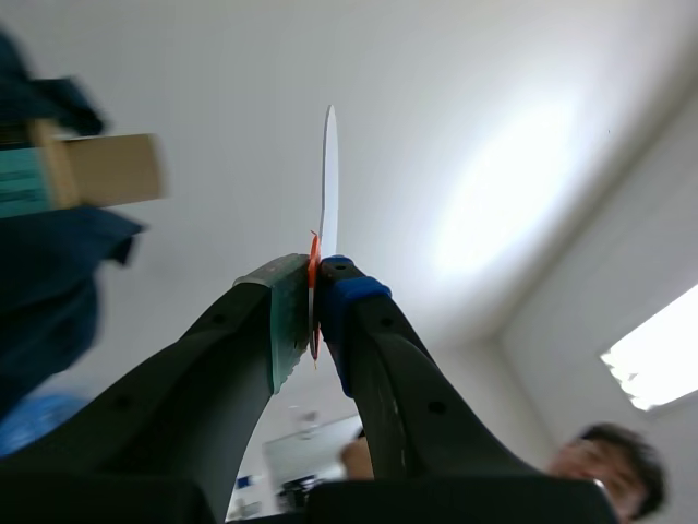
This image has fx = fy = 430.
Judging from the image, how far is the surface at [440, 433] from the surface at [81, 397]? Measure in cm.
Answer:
195.8
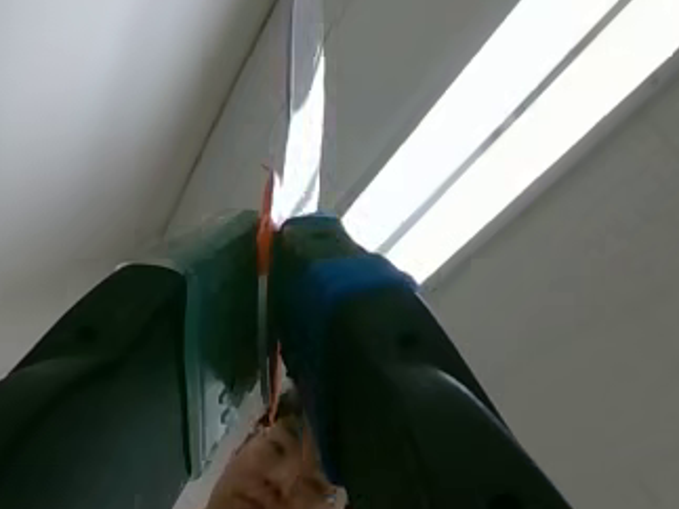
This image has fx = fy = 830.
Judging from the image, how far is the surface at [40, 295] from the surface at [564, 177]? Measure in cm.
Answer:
157.8
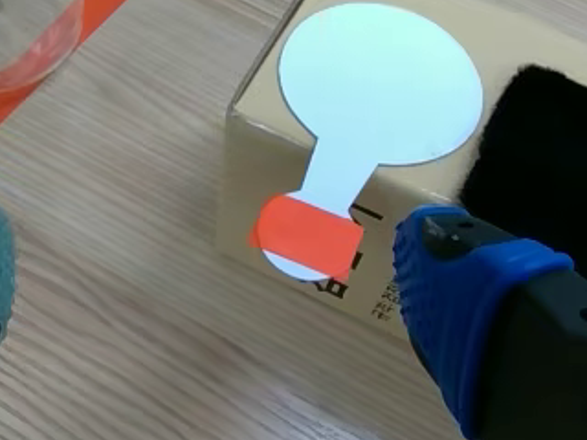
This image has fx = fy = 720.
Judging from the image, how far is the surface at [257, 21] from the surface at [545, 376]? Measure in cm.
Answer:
32.7
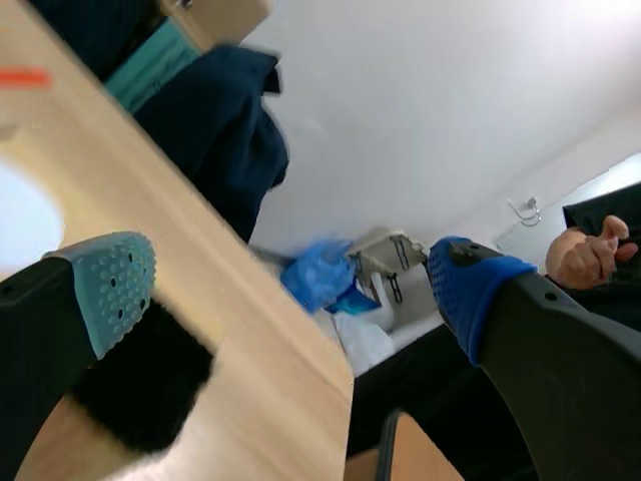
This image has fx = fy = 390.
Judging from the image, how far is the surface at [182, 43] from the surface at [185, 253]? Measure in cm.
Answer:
29.6
